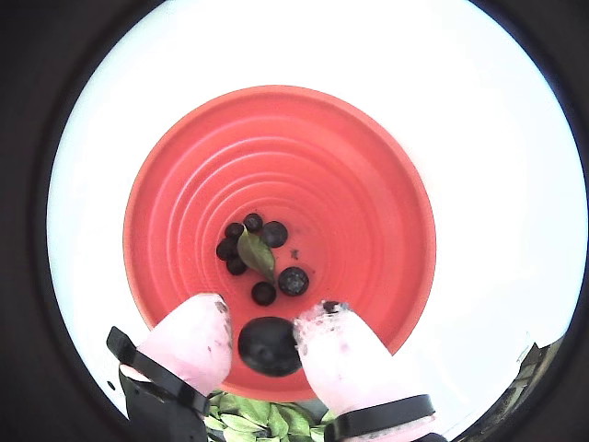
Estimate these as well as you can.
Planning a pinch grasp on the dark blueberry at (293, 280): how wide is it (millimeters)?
19 mm
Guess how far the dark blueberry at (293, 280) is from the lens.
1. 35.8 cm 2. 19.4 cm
2
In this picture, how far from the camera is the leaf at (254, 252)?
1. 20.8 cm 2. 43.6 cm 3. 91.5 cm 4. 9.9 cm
1
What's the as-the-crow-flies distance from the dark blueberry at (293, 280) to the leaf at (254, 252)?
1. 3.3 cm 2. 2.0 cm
1
